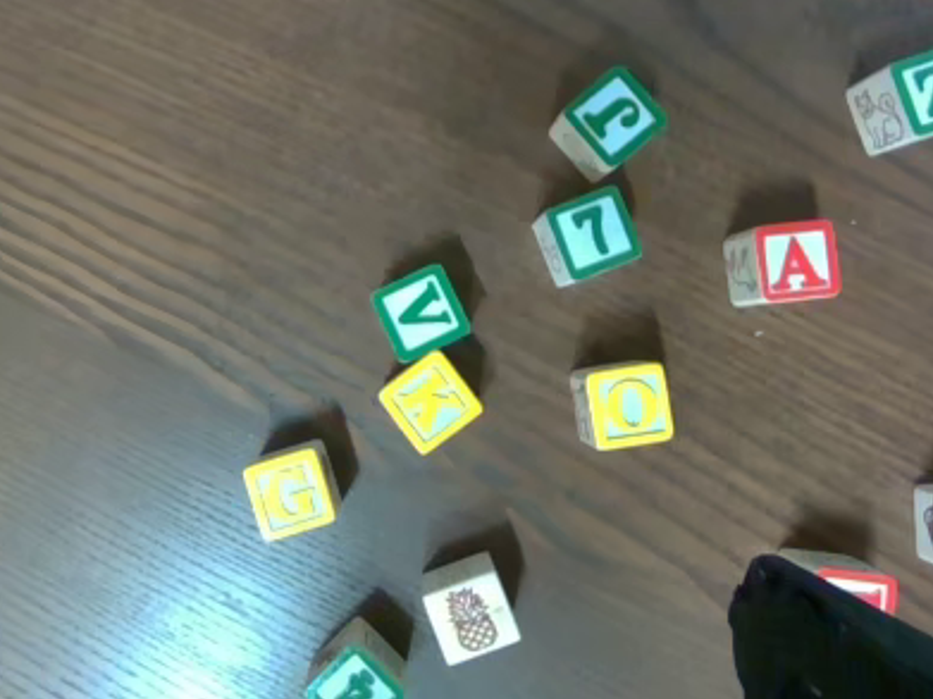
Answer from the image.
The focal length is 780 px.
In the gripper's own frame, what is the left/right and up/down move toward the pineapple block at x=471, y=611 (millimeters)? Answer: right: 46, down: 156
Q: how far are the fingertips from the yellow cube at x=428, y=399 (millimeters)? Number only. Answer: 207
